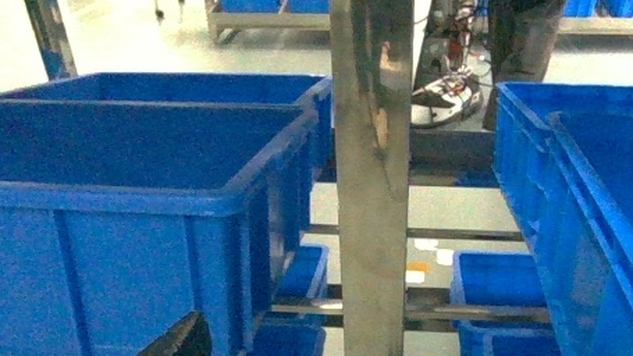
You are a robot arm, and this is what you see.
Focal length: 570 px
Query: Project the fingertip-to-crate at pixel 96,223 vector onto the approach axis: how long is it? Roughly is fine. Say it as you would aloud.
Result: Eleven inches.
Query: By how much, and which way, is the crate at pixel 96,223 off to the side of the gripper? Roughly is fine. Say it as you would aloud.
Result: Left by nine inches.
